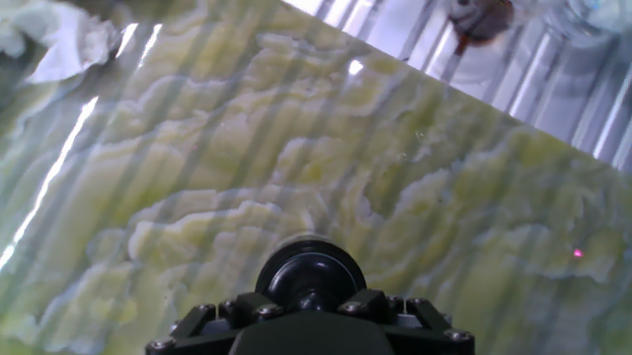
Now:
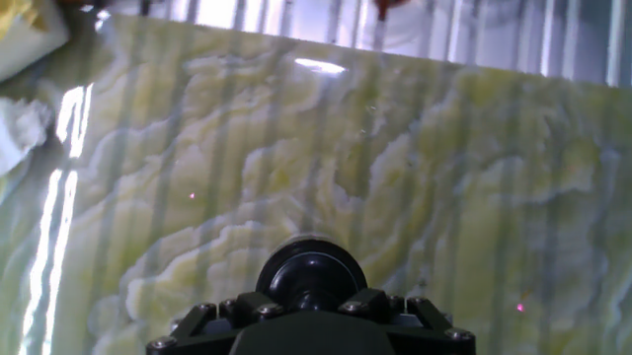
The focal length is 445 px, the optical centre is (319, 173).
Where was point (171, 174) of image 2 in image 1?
[213, 133]
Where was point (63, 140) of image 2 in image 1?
[121, 67]
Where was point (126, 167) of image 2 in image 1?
[173, 113]
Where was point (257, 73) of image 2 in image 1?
[324, 66]
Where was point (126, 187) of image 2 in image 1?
[167, 132]
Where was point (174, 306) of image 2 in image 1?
[174, 258]
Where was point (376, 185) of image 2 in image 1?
[402, 209]
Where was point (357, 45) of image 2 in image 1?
[427, 71]
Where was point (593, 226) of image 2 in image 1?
[596, 317]
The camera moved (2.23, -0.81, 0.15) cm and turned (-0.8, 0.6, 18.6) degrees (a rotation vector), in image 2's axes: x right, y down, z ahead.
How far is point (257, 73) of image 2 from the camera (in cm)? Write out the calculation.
In image 1: (324, 66)
Lens distortion: small
With the camera's turn undone = (324, 66) rotated by (0.8, -0.6, -18.6) degrees = (284, 64)
Shift in x = 284 - 257 = 27 px
Pixels from centre = 284 - 319 = -35 px
Depth = (focal length * move right - pixels from centre * move ahead) / shift = (445 * 2.23 - (-35) * 0.15) / 27 = (992.35 - (-5.25)) / 27 = 997.6 / 27 = 36.9 cm
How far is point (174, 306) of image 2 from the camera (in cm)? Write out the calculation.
In image 1: (174, 258)
Lens distortion: small
With the camera's turn undone = (174, 258) rotated by (0.8, -0.6, -18.6) degrees = (203, 294)
Shift in x = 203 - 174 = 29 px
Pixels from centre = 203 - 319 = -116 px
Depth = (focal length * move right - pixels from centre * move ahead) / shift = (445 * 2.23 - (-116) * 0.15) / 29 = (992.35 - (-17.4)) / 29 = 1009.75 / 29 = 34.8 cm
